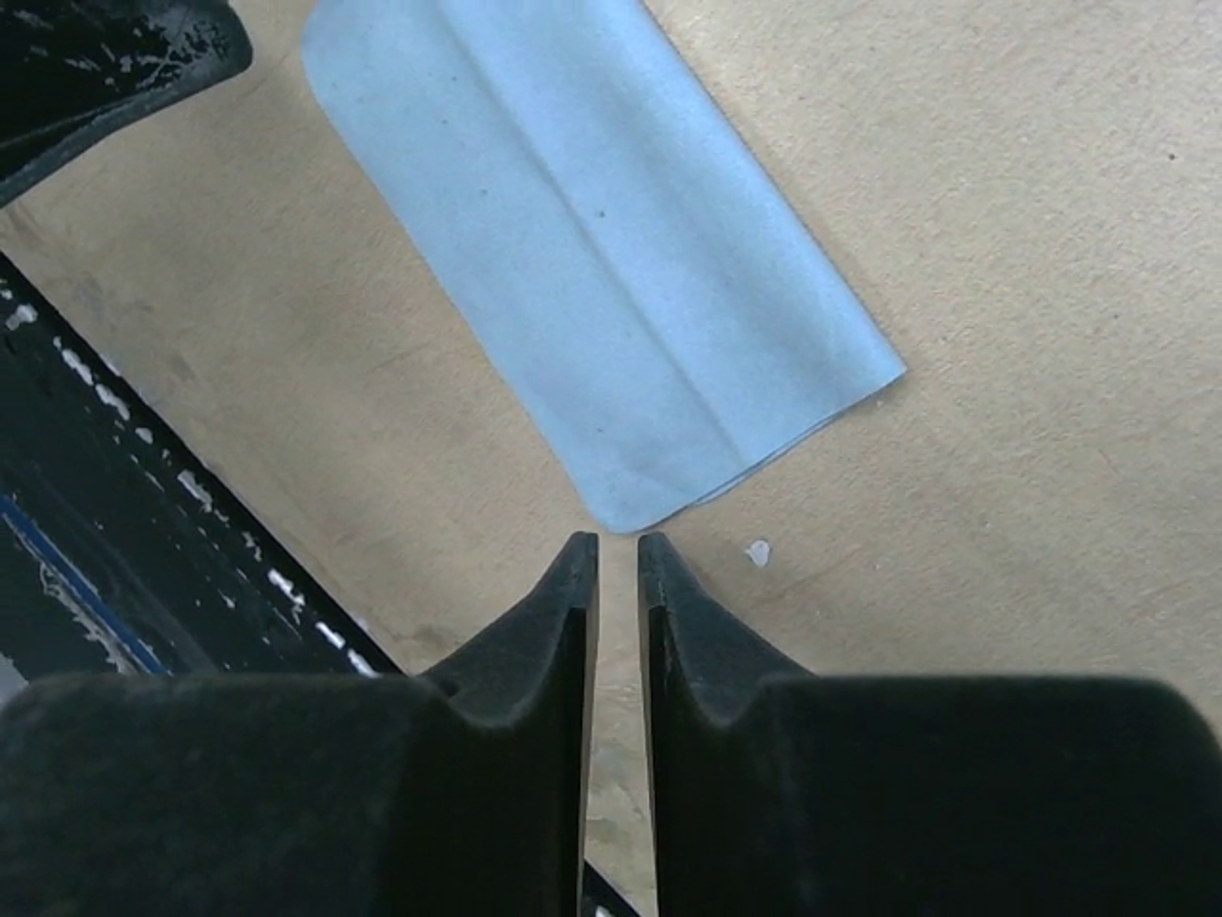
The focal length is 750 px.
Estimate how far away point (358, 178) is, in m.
0.173
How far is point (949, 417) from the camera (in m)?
0.143
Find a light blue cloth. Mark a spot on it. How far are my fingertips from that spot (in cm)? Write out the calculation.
Where the fingertips would meet: at (617, 548), depth ≈ 15.0 cm
Light blue cloth: at (625, 262), depth ≈ 15.5 cm
Ahead = object depth − fingertip depth = 15.5 − 15.0 = 0.5 cm
Right of the fingertips ≈ 0.1 cm
Down from the fingertips ≈ -5.8 cm
Distance = √(ahead² + right² + down²) = √(0.5² + 0.1² + (-5.8)²) = 5.8 cm
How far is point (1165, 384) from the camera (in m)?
0.130
